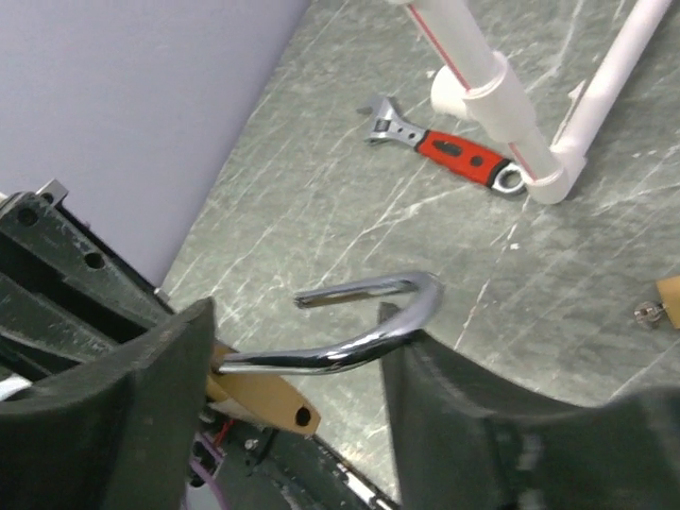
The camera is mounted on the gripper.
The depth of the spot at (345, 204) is 57.5 cm.
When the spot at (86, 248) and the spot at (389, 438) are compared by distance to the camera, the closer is the spot at (86, 248).
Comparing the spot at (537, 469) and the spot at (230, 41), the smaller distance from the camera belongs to the spot at (537, 469).
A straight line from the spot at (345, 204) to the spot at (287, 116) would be 22.4 cm long.
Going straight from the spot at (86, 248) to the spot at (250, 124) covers 61.2 cm.
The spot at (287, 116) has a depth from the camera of 71.2 cm.
